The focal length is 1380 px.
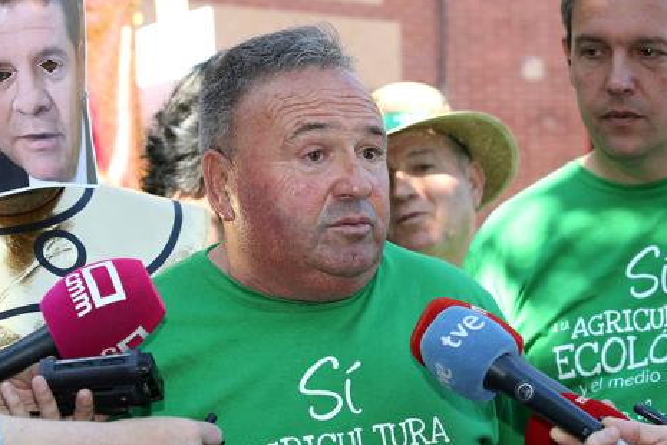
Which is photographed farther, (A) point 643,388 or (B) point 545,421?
(A) point 643,388

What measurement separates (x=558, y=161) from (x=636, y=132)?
10.9m

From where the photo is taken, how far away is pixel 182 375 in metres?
2.62

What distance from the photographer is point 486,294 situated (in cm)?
289

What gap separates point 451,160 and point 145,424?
238 cm

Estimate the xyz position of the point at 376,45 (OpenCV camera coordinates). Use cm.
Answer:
(41, -169, 1317)

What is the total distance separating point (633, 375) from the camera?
10.8ft

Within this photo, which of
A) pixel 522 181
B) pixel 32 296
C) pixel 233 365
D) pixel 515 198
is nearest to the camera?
pixel 233 365

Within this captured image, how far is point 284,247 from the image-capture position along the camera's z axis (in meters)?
2.63

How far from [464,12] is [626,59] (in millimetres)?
10454

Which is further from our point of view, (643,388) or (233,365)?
(643,388)

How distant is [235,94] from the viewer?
8.97 feet

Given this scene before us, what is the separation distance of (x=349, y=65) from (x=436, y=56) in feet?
35.9

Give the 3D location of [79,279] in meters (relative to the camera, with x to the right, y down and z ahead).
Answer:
(-0.46, 0.10, 2.47)

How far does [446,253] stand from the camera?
14.2 feet

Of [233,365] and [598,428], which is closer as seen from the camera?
[598,428]

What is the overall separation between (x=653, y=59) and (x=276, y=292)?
1.30m

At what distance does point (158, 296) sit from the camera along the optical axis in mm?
2524

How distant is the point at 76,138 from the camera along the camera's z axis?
10.7ft

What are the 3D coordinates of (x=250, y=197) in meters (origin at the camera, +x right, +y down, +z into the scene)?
(-0.16, -0.05, 2.68)

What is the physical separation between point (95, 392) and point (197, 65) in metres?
2.43

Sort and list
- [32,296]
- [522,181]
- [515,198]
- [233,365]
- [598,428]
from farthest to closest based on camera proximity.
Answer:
1. [522,181]
2. [515,198]
3. [32,296]
4. [233,365]
5. [598,428]

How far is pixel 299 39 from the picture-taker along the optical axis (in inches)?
108
